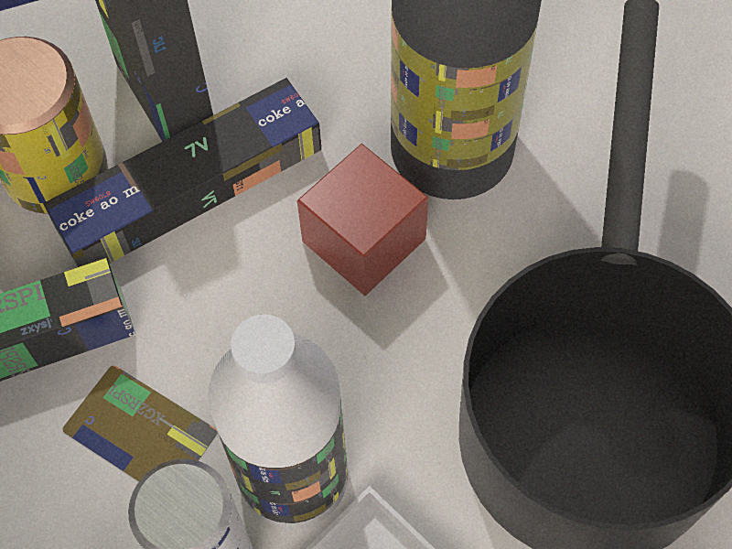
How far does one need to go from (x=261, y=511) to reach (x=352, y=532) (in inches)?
2.34

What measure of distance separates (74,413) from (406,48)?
31.3 cm

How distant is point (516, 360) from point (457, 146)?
0.143 m

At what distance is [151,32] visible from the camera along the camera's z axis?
29.62 inches

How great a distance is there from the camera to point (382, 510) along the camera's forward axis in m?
0.754

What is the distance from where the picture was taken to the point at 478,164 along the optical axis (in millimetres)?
816

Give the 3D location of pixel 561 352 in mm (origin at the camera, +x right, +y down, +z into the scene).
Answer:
(127, 51, 799)

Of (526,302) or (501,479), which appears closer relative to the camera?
(501,479)

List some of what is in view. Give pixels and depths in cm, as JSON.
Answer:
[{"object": "box", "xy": [185, 175], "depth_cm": 82.4}, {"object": "card", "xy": [136, 425], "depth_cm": 78.5}]

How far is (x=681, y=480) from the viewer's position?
0.760m

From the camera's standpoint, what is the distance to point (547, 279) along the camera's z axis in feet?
2.458

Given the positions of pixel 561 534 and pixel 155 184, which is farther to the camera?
pixel 155 184

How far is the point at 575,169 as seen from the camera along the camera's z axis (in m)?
0.864

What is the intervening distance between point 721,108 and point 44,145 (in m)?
0.473

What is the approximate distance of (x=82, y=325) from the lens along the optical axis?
30.47 inches

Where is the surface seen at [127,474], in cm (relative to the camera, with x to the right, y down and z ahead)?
(-14.9, 12.5, 77.2)

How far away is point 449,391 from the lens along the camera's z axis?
0.793 meters

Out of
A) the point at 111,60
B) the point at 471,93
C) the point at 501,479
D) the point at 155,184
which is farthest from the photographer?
the point at 111,60
